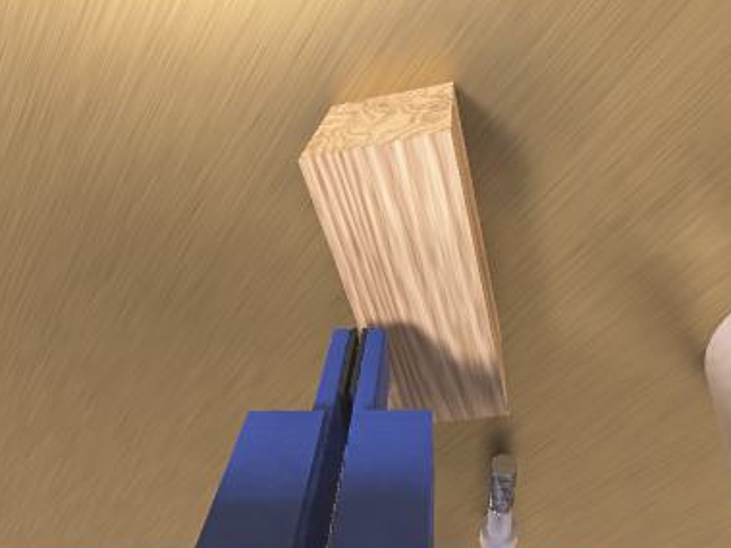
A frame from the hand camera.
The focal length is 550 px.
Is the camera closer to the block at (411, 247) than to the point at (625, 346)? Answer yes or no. yes
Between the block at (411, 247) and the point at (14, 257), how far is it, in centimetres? approximately 13.7 cm
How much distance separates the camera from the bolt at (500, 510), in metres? approximately 0.214 m
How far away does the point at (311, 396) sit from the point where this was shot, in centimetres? approximately 20.9 cm
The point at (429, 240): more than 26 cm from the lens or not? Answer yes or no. no
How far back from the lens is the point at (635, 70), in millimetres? approximately 128 mm
